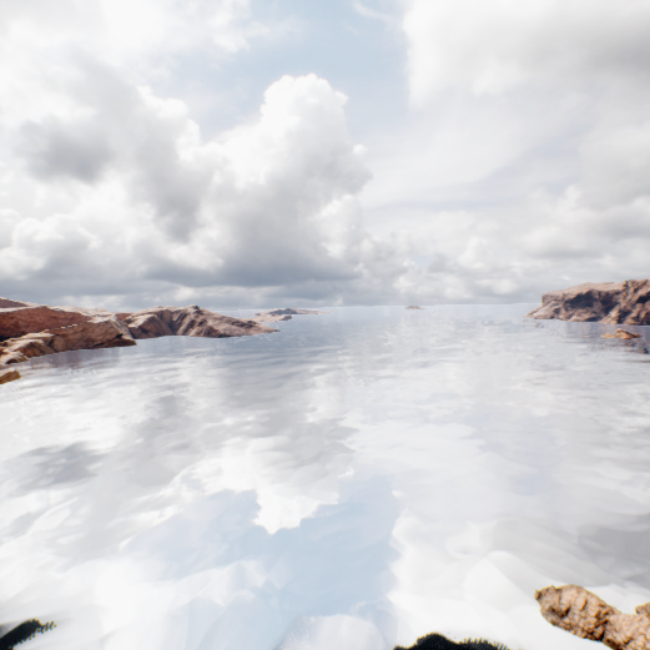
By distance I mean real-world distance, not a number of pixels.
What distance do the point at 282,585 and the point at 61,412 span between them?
39.2 meters

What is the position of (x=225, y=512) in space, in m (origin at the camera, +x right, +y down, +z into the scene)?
(-5.69, 10.70, 22.72)

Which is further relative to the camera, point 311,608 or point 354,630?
point 311,608

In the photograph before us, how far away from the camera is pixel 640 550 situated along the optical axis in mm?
18693

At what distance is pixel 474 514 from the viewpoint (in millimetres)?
21956

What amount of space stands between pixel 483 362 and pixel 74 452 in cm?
6133

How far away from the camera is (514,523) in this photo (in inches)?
828

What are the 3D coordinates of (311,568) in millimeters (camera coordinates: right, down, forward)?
(-632, 10899, 17923)

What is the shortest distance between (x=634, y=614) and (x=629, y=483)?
13555 mm

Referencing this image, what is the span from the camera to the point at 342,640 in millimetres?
14131

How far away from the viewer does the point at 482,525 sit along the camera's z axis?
822 inches

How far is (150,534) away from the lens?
2073 cm

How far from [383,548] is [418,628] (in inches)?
184

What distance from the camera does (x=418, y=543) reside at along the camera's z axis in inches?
769

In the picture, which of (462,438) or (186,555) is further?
(462,438)

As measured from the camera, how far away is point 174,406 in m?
46.0

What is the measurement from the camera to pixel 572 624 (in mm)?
14453

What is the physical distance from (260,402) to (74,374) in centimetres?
4162

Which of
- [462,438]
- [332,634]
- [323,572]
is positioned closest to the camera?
[332,634]

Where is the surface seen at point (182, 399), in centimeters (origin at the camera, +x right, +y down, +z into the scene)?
(-1751, 936, 4887)

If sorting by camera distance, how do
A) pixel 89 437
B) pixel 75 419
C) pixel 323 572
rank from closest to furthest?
1. pixel 323 572
2. pixel 89 437
3. pixel 75 419

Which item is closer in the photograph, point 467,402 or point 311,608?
point 311,608

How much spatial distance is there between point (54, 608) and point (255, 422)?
78.1 ft
